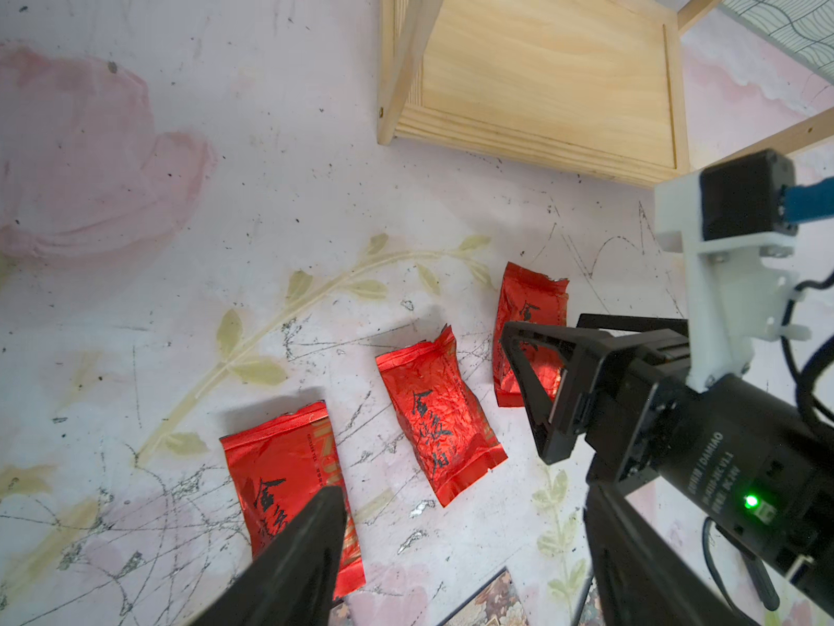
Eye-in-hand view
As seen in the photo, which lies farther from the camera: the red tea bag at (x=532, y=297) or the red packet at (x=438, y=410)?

red tea bag

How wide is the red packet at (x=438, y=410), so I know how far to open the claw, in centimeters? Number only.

4.9

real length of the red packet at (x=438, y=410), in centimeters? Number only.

9.4

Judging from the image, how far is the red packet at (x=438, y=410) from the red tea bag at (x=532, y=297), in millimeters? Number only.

104

